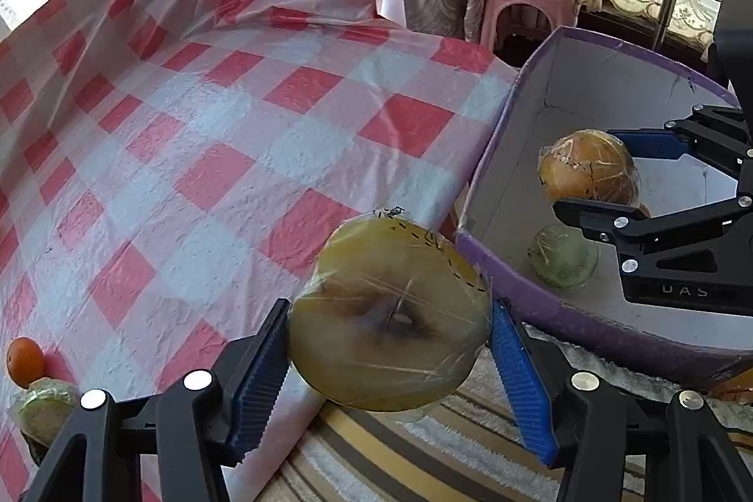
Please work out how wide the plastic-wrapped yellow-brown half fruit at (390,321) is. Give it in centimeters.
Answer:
5.6 cm
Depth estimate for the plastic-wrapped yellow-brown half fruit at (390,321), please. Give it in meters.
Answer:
0.107 m
